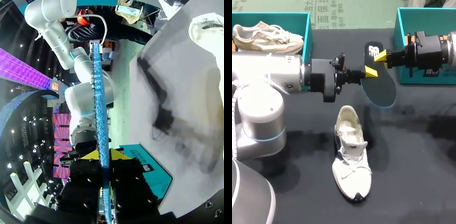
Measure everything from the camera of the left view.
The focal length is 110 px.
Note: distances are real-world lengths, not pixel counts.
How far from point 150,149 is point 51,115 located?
6.757 metres

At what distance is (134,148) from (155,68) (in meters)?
0.451

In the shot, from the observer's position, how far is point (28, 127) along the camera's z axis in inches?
161.68

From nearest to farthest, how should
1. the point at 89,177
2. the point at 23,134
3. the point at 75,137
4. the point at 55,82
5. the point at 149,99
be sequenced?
1. the point at 89,177
2. the point at 75,137
3. the point at 149,99
4. the point at 23,134
5. the point at 55,82

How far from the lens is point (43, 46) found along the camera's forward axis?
4.260 m

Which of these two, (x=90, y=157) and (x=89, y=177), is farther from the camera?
(x=90, y=157)

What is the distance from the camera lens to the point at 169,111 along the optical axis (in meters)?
0.371

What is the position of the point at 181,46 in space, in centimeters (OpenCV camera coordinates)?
(24.0, -22.4, 25.5)

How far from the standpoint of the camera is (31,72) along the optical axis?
363.4cm

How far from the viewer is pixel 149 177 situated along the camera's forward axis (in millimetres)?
327

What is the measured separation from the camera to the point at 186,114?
278mm

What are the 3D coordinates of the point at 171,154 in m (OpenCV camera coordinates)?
(0.228, 0.164, 0.334)

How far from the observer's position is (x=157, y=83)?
450 millimetres

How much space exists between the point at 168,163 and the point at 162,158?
4.7 cm

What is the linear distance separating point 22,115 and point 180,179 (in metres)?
5.636

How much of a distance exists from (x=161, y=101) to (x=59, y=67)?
732.7 cm

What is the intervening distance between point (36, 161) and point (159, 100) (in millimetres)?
6514

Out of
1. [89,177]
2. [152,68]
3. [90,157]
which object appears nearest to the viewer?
[89,177]

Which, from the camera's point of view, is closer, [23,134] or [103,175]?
[103,175]

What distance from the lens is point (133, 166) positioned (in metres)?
0.075

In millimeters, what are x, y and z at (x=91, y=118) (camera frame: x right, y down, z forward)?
(-62, 21, 319)

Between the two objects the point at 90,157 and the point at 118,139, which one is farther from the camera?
the point at 118,139

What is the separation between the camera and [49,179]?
5.013 meters
